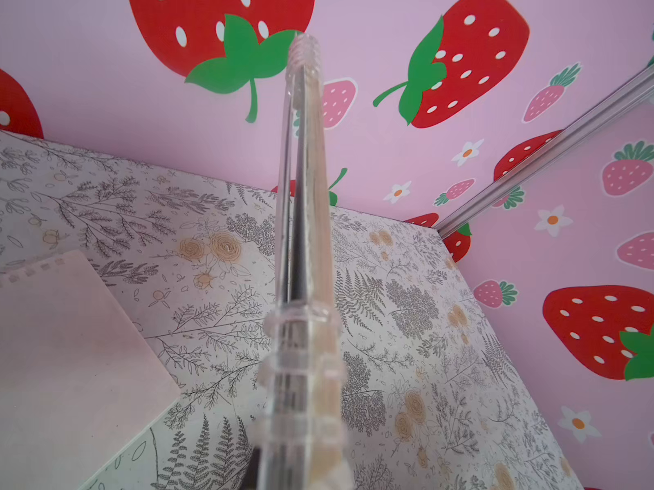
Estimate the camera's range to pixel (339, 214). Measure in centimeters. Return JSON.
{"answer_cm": 51.2}
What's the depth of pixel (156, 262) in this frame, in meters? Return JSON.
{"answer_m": 0.265}
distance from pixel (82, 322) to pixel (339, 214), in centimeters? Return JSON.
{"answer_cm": 39.3}
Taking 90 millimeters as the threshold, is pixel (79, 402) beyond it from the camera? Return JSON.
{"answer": true}
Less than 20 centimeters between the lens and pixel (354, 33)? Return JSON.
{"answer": false}
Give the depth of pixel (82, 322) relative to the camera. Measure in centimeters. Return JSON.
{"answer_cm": 20.4}
